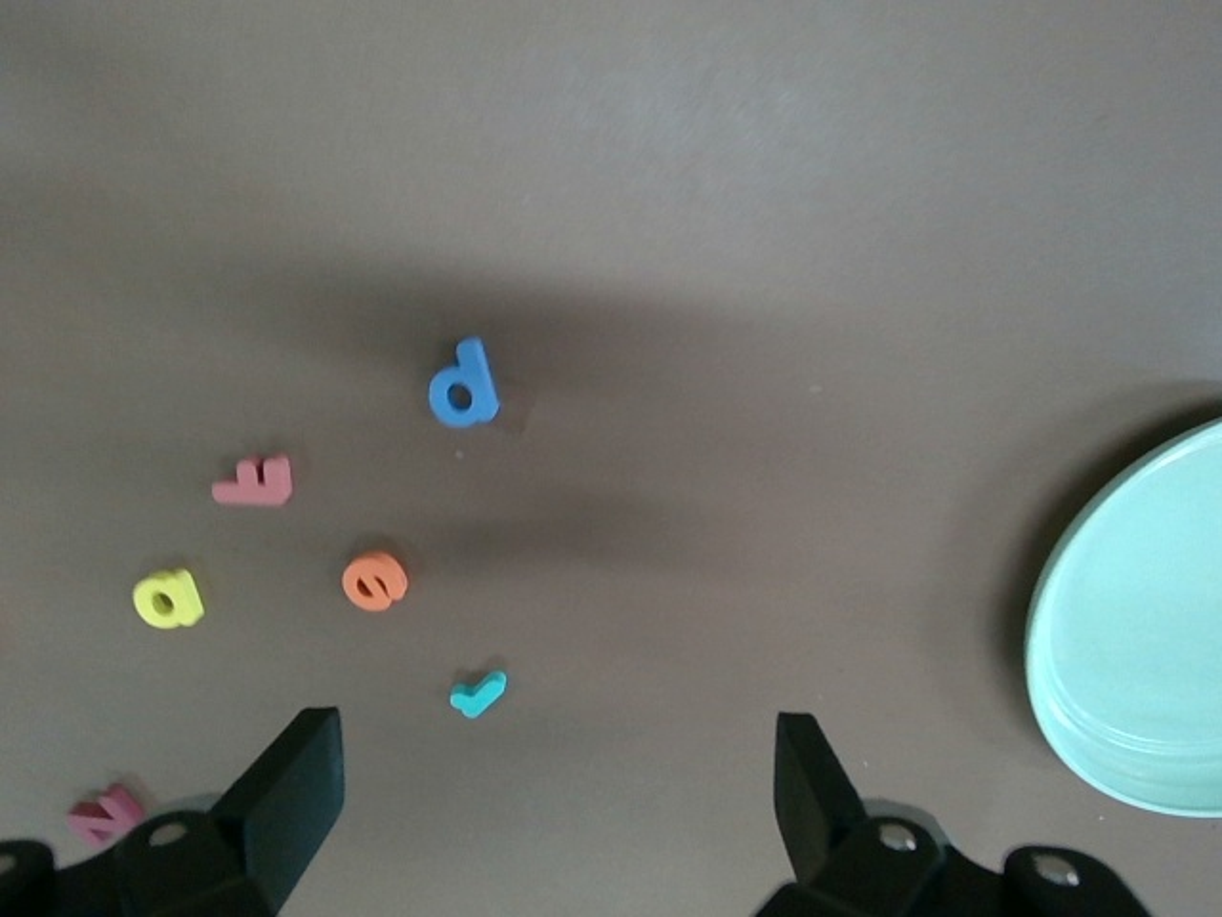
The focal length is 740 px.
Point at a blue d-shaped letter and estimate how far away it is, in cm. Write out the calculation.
Position in the image: (468, 377)
Edge pixels: (431, 393), (491, 376)
Apparent span = sqrt((491 - 431)^2 + (393 - 376)^2) = 62 px
Real span ≈ 2.5 cm
Depth = focal length * real span / apparent span = 740 * 2.5 / 62 = 29.8 cm
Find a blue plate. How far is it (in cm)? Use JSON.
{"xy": [1127, 612], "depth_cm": 32.7}
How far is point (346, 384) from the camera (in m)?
0.303
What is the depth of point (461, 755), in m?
0.360
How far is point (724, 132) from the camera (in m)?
0.272
